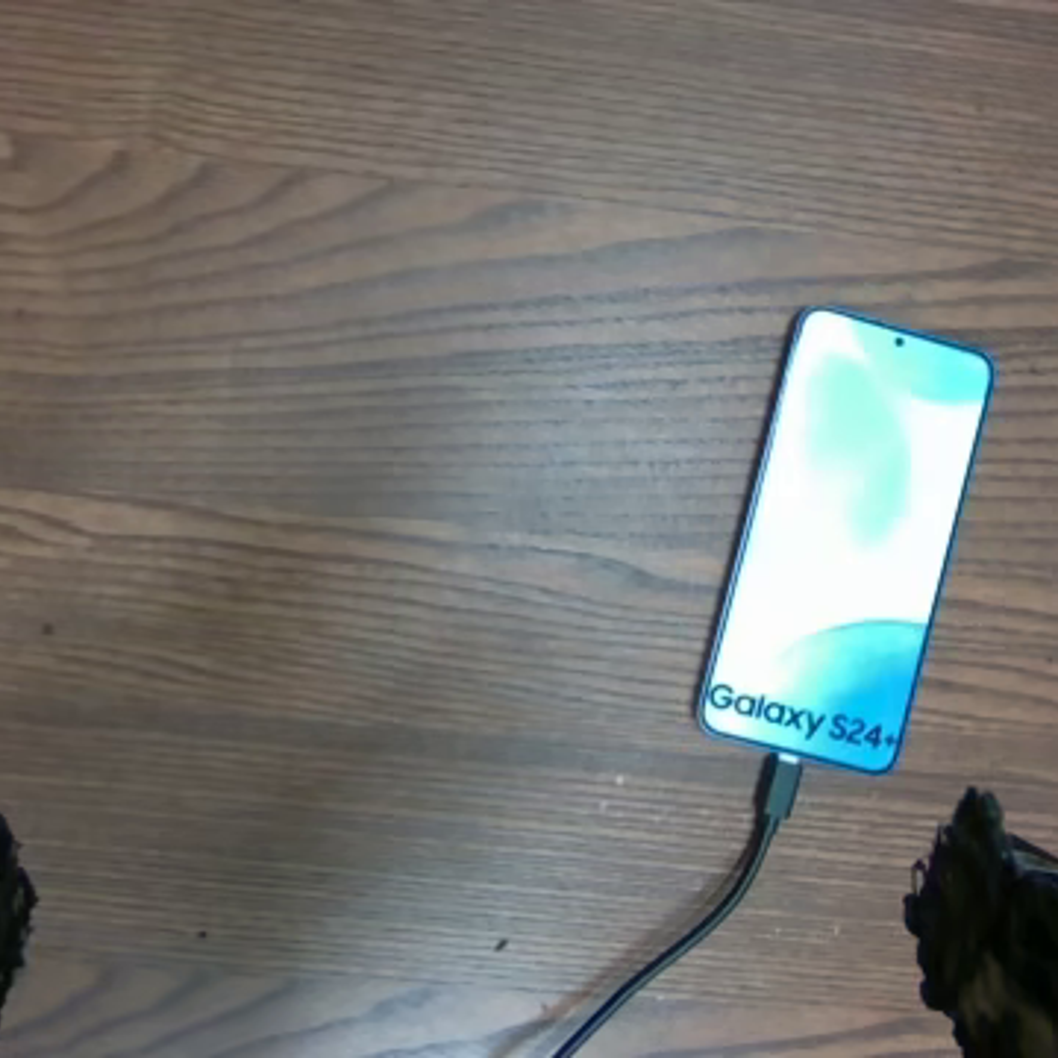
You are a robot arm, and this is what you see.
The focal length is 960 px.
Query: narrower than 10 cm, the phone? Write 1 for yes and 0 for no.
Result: 1
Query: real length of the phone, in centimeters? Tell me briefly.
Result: Looks like 15.5 cm.
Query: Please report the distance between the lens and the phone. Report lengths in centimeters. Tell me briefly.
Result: Roughly 34.0 cm.
